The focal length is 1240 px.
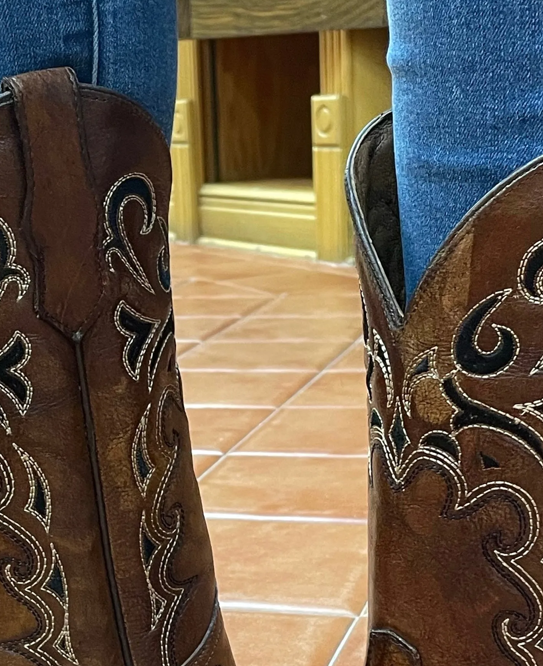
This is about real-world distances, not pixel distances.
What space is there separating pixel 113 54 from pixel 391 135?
0.46 feet

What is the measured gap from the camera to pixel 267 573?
4.07 feet

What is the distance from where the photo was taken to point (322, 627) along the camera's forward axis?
3.64 feet

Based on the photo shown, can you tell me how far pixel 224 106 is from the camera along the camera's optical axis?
3.40m

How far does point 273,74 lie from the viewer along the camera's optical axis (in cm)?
346

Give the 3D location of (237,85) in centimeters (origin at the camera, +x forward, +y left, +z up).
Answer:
(340, 10, 66)

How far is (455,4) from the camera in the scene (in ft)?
1.74

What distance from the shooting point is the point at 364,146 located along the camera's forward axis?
62 cm

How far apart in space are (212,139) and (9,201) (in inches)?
113

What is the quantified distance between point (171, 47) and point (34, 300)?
0.15 m

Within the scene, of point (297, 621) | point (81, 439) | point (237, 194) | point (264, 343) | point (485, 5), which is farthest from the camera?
point (237, 194)

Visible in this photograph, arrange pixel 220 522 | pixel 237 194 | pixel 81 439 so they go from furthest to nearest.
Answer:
pixel 237 194 > pixel 220 522 > pixel 81 439

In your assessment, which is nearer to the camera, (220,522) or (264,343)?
(220,522)

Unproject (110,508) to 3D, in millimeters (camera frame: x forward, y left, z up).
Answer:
(652, 86, -93)

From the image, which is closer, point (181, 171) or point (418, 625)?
point (418, 625)

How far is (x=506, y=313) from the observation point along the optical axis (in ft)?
1.78

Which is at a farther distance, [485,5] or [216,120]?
[216,120]

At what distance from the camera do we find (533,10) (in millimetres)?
514

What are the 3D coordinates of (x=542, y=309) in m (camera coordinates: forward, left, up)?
(0.54, -0.11, 0.01)

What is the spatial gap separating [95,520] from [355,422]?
3.74ft

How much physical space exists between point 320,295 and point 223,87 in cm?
94

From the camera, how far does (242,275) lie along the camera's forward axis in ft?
9.69

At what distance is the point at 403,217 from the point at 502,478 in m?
0.13
